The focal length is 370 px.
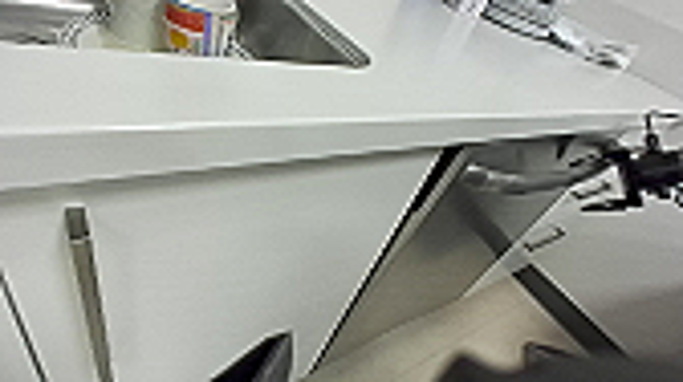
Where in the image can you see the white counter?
(306,103)

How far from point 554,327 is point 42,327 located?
65.46 inches

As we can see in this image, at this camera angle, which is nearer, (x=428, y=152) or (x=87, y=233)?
(x=87, y=233)

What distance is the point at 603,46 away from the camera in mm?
1079

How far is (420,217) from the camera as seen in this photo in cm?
58.8

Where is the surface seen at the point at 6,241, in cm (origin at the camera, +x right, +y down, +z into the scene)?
(-23.9, 3.6, 26.3)

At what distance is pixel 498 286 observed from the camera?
1561mm

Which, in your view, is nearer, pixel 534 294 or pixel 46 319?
pixel 46 319

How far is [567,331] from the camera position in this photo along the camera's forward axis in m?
1.464

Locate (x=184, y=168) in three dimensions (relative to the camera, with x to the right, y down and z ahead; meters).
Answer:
(-0.111, -0.016, 0.263)

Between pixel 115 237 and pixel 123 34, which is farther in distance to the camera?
pixel 123 34

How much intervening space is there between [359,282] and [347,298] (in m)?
0.053

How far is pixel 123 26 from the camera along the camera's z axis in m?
0.535

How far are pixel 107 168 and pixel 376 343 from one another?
1.102 m

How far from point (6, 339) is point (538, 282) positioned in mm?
1667

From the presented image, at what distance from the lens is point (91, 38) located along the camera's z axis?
53.5 cm

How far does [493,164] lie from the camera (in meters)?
0.564

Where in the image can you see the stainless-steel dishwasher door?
(477, 233)

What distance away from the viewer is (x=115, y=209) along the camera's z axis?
0.293m
